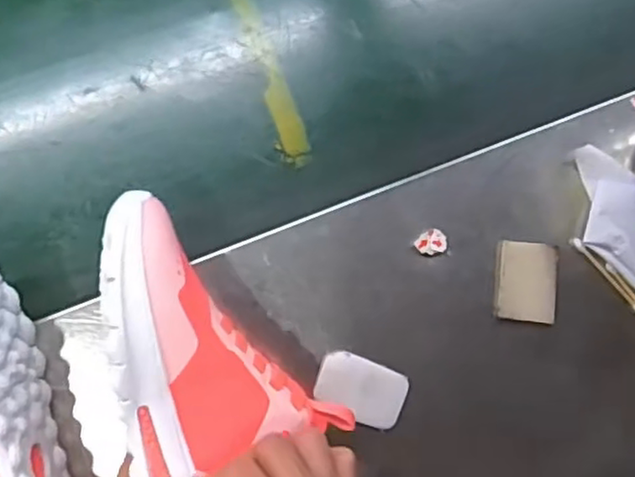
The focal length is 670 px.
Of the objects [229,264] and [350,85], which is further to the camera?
[350,85]

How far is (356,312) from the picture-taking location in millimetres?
453

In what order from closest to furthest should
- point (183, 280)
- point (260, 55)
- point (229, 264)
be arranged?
point (183, 280) < point (229, 264) < point (260, 55)

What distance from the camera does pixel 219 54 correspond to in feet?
1.577

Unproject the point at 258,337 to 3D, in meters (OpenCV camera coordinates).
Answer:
(-0.039, 0.066, 0.445)

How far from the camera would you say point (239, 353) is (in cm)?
37.3

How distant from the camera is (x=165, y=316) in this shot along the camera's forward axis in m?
0.349

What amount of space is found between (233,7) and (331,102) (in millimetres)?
98

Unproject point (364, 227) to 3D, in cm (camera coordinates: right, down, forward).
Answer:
(3.2, -0.8, 45.3)

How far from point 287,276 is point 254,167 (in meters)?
0.086

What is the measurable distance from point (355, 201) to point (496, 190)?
0.335 feet

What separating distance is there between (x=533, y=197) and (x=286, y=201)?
6.89 inches

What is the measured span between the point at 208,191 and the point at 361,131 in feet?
0.387

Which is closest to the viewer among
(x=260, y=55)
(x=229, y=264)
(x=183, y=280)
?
(x=183, y=280)

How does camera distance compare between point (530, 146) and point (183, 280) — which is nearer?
point (183, 280)

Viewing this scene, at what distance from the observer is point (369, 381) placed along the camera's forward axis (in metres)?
0.444

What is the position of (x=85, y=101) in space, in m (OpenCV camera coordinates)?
(-0.161, -0.095, 0.464)

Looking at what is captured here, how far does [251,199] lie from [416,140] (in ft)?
0.414

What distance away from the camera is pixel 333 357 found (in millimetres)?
443

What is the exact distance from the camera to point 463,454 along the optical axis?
0.463 metres

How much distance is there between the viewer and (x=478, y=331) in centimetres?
46.4

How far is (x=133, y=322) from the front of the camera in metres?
0.339

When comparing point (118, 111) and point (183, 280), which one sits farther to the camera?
point (118, 111)
